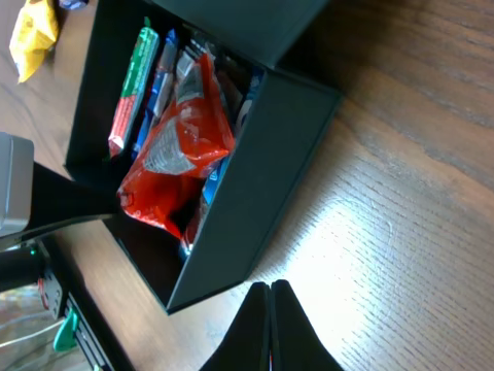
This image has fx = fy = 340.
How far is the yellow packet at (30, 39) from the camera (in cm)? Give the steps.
True span ≈ 6.4 cm
Edge pixels: (12, 33), (50, 46)
Apparent span = √((50 − 12)² + (46 − 33)²) = 40 px
Distance from the camera = focal length × true span ÷ apparent span = 340 × 6.4 ÷ 40 = 54.4 cm
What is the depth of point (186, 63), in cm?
29.2
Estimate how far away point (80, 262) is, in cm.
50.7
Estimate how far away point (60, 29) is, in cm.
49.8
